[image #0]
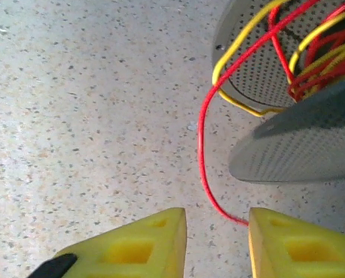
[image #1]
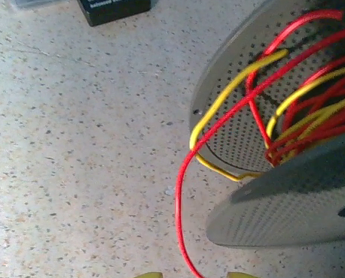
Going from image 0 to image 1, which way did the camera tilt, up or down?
up
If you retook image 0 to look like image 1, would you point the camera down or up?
up
